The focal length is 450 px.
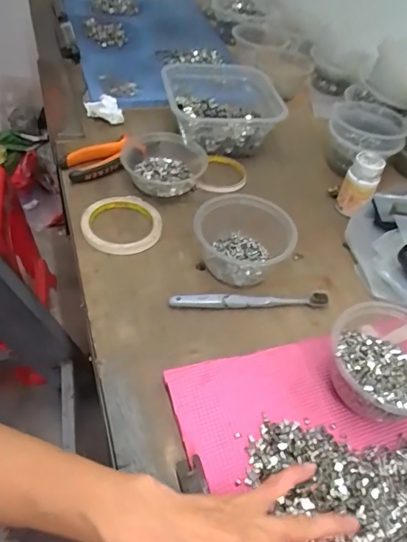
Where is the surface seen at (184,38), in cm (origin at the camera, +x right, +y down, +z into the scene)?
(-4.2, -52.9, 104.2)

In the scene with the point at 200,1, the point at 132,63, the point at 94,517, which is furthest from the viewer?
the point at 200,1

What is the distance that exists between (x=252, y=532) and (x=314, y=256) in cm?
36.1

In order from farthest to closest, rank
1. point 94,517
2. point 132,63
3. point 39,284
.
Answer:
point 39,284, point 132,63, point 94,517

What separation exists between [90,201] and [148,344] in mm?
235

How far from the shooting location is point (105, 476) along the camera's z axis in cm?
30.9

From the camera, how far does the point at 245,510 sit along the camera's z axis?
0.310 meters

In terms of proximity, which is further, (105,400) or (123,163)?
(123,163)

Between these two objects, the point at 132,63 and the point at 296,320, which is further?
the point at 132,63

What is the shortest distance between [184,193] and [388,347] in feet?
1.063

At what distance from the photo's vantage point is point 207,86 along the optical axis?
2.483ft

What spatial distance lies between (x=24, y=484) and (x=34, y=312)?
2.055 ft

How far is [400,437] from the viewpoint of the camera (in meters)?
0.408

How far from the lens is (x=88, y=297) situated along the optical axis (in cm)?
50.2

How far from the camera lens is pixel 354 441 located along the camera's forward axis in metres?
0.403

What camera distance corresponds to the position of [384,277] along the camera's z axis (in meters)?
0.547

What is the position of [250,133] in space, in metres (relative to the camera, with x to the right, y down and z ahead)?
(0.070, -0.204, 0.675)

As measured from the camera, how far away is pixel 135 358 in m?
0.448

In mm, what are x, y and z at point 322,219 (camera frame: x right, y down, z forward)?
(169, -73, 637)

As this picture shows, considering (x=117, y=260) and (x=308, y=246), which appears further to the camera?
(x=308, y=246)

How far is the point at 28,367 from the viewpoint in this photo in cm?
104.5

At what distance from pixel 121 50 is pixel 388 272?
64.6 centimetres

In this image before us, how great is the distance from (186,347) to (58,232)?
1139 mm
